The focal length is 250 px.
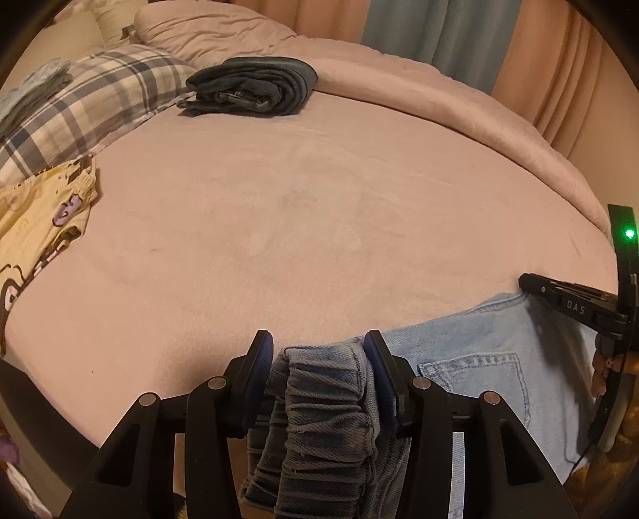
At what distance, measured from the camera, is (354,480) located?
6.5cm

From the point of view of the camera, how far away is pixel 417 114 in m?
0.46

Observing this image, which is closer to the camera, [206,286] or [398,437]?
[398,437]

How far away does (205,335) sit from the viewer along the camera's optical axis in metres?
0.13

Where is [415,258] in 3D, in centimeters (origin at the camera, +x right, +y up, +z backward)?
(7.9, 1.2, -18.8)

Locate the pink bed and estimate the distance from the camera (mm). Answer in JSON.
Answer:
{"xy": [320, 200], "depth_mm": 214}

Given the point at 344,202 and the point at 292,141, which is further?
the point at 292,141

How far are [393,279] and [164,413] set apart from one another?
0.522 feet

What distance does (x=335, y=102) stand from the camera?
0.43m

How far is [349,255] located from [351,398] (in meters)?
0.11

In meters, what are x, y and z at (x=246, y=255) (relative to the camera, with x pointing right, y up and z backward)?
(-0.050, 0.012, -0.167)

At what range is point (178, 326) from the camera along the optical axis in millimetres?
129

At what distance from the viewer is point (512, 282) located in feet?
0.63

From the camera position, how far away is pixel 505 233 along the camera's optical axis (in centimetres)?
24.1

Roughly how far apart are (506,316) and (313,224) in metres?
0.18

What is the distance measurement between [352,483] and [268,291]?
0.12m

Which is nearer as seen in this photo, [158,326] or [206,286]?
[158,326]

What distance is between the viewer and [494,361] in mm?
123
